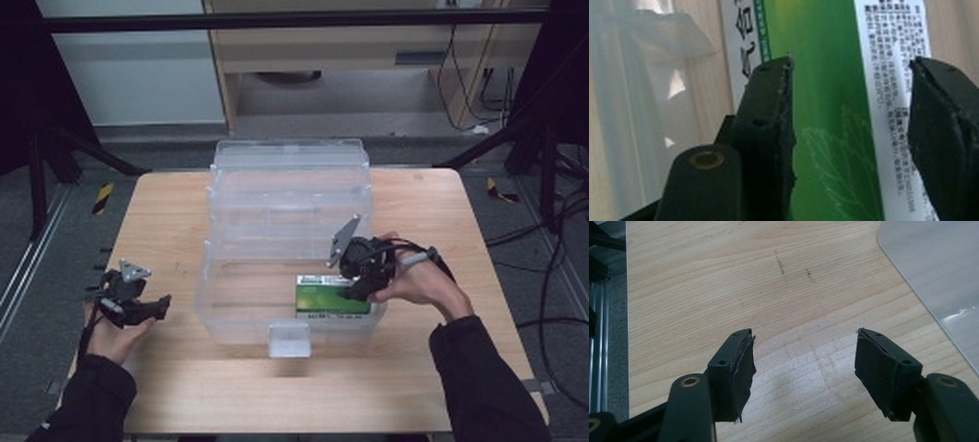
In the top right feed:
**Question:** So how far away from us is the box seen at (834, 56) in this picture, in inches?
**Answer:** 5

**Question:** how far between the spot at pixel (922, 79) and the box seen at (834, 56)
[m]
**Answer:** 0.05

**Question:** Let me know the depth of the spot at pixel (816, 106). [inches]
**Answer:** 5

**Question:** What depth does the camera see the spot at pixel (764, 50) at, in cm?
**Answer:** 17

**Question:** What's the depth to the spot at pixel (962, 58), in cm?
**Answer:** 21

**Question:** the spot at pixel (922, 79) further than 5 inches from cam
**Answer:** no

